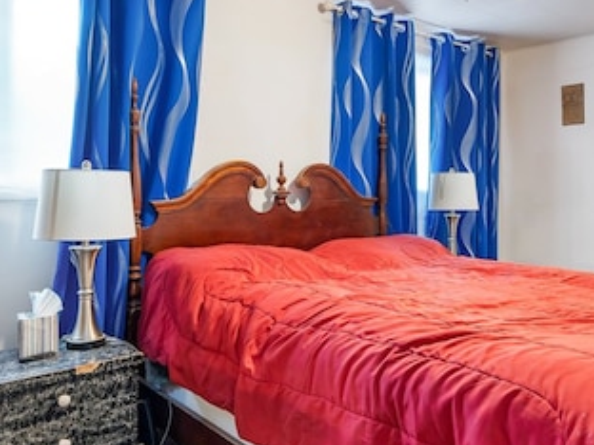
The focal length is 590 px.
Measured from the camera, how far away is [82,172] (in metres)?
2.27

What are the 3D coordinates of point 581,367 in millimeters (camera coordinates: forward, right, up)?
(1247, 625, -318)

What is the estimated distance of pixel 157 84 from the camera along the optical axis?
287 centimetres

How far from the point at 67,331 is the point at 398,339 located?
1.65 m

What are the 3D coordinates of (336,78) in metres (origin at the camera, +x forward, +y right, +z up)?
(3.62, 0.25, 0.89)

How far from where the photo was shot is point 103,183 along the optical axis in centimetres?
228

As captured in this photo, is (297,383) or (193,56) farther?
(193,56)

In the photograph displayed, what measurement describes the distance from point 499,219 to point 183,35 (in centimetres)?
312

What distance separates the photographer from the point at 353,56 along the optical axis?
12.0ft

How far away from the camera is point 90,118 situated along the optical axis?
2.64 meters

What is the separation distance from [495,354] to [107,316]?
1833mm

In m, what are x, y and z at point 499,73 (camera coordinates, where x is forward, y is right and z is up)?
(4.70, 1.69, 1.24)

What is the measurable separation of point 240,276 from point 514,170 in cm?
324

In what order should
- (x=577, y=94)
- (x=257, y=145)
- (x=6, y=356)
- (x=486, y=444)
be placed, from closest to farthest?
(x=486, y=444) → (x=6, y=356) → (x=257, y=145) → (x=577, y=94)

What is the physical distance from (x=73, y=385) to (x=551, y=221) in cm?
379

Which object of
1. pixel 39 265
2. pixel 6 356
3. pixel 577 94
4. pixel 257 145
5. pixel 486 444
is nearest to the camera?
pixel 486 444

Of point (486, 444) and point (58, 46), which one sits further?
point (58, 46)

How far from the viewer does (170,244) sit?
290cm

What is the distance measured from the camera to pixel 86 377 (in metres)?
2.14

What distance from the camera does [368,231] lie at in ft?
12.1

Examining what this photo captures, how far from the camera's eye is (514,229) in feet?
16.0

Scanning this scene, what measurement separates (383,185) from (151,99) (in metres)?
1.58

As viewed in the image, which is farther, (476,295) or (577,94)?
(577,94)
